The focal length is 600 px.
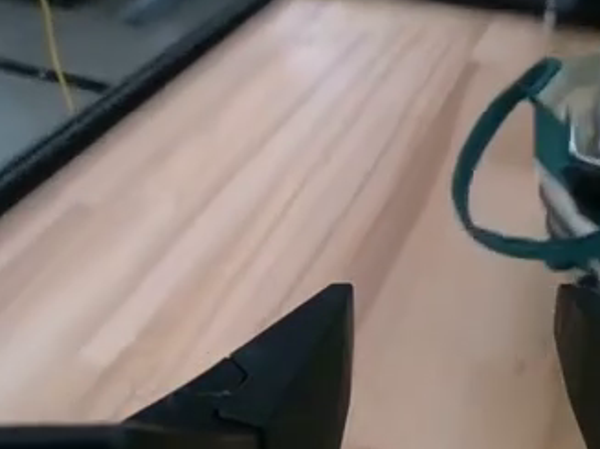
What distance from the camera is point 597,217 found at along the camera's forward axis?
221 millimetres

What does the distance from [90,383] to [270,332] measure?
0.285 m

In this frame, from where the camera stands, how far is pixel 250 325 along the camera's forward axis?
0.356 metres

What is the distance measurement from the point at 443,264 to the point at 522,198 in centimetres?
8.7

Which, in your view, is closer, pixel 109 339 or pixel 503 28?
pixel 109 339

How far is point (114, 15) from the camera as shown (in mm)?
2791

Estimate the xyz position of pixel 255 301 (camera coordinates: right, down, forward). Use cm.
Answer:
(-2.5, 4.6, 37.0)

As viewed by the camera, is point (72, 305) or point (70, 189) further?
point (70, 189)

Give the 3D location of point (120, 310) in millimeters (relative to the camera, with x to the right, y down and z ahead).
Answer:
(-104, 51, 378)

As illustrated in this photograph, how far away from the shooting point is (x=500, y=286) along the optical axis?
35.2 cm

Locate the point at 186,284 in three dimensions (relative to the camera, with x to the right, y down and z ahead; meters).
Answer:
(-0.068, 0.037, 0.386)

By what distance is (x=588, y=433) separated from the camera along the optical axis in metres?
0.086

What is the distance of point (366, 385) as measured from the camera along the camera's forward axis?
0.316 m

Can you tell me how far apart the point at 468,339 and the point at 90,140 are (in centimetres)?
34.6

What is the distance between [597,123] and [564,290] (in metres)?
0.179

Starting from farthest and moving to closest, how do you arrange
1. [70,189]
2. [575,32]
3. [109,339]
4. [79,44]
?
1. [79,44]
2. [575,32]
3. [70,189]
4. [109,339]

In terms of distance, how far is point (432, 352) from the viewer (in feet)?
1.066

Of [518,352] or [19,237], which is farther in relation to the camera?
[19,237]

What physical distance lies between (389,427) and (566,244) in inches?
5.28

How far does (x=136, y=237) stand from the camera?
16.70 inches

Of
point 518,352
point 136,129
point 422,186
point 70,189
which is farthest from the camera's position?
point 136,129

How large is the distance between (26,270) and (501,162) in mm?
335

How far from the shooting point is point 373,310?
1.151 feet
